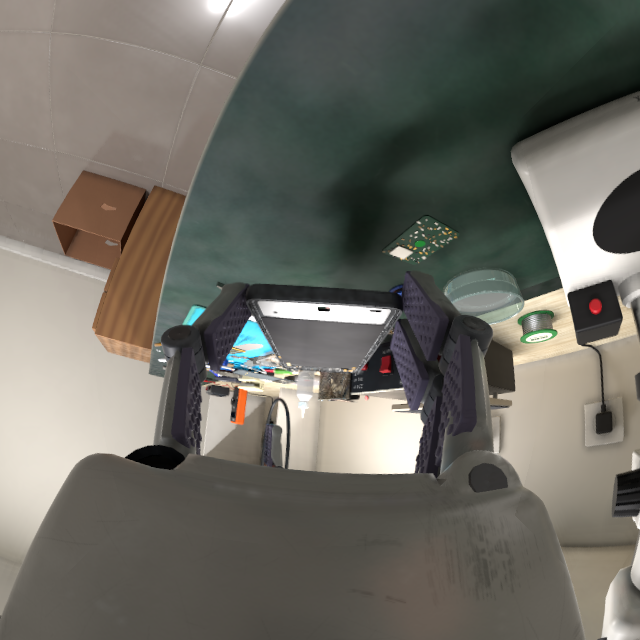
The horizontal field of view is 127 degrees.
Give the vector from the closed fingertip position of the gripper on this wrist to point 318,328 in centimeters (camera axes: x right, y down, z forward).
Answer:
(-0.2, 0.5, 3.0)

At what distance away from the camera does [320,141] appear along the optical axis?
0.12 meters

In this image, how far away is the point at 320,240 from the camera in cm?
20.6

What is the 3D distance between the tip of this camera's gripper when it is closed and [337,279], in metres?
0.14

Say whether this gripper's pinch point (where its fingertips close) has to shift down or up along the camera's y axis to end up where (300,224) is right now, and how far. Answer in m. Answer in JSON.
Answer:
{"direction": "up", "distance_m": 0.065}

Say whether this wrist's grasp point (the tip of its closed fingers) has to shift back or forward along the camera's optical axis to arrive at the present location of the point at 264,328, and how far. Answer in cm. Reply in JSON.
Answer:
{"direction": "forward", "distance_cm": 3.6}

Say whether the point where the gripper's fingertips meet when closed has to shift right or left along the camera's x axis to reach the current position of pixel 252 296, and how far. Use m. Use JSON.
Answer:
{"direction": "left", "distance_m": 0.032}

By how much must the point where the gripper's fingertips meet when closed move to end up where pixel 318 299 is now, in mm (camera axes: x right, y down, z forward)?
(-2, -9, -4)

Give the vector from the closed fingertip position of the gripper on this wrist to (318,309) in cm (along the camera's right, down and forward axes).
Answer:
(-0.2, -0.5, 0.7)

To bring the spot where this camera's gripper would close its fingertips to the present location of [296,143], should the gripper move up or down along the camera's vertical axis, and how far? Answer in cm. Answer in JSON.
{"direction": "up", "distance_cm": 8.9}

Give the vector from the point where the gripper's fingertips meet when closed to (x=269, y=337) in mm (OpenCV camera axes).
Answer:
(-34, 12, 53)

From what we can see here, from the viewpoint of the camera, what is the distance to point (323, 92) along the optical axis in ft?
0.32

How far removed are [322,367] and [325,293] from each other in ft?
0.48

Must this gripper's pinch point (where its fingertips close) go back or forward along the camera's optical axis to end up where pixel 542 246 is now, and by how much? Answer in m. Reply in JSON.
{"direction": "forward", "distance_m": 0.042}

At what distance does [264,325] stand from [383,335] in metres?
0.07

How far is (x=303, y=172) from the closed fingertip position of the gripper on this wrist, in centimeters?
8.4

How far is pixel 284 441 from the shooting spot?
99.1cm

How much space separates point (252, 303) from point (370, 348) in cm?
9.2

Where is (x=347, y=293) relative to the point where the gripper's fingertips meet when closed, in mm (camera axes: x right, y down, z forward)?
(11, -11, -3)

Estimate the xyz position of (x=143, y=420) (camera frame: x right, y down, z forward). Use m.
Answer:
(-1.268, 0.722, 1.719)
